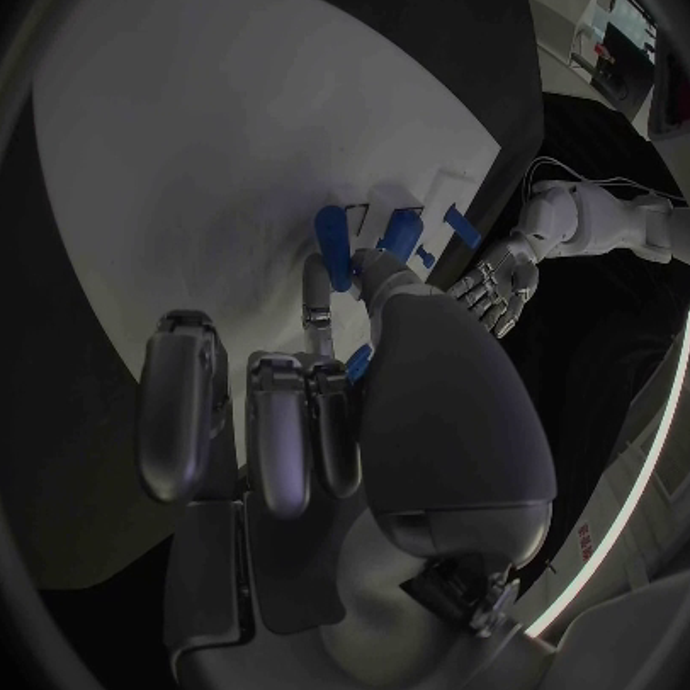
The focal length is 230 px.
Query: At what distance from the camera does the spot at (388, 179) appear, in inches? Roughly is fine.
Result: 5 inches
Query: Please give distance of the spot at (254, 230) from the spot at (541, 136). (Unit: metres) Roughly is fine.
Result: 0.69 metres
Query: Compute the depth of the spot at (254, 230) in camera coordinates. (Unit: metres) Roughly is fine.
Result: 0.10 metres
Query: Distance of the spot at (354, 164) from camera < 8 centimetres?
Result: No
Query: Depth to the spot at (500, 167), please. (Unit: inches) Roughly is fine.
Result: 11 inches
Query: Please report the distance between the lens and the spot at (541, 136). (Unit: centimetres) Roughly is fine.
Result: 34 centimetres
